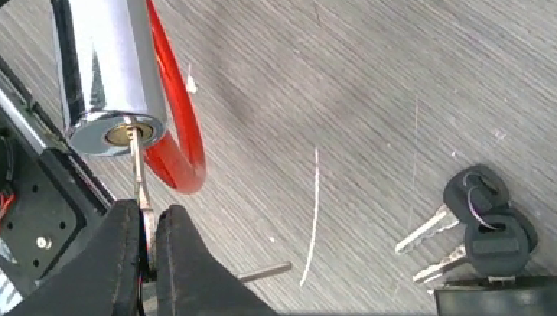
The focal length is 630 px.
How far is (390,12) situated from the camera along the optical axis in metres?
0.357

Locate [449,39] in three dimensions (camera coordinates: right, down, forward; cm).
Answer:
(8.6, -6.2, 34.4)

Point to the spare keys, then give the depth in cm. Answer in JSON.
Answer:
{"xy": [478, 231], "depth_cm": 31.7}

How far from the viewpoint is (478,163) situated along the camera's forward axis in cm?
33.7

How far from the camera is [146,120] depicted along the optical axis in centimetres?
13.9

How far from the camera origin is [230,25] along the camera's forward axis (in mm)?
398

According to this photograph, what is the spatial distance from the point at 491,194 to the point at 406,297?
7.0 cm

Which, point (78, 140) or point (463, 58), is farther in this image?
point (463, 58)

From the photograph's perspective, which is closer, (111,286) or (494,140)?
(111,286)

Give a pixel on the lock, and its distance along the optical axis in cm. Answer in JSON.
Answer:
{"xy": [100, 69], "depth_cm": 13.7}

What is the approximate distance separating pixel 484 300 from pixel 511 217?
0.134 ft

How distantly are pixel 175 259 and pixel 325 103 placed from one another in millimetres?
276

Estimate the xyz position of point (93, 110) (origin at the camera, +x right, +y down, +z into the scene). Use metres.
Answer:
(-0.041, -0.011, 0.135)

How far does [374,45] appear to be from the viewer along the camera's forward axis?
1.181 feet

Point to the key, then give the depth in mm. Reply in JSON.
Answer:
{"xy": [136, 166], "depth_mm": 141}

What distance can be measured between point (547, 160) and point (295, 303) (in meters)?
0.152

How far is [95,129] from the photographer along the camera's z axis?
13.7cm

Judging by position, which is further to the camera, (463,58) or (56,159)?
(56,159)

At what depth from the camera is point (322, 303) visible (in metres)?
0.368

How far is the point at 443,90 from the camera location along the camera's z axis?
0.345 m
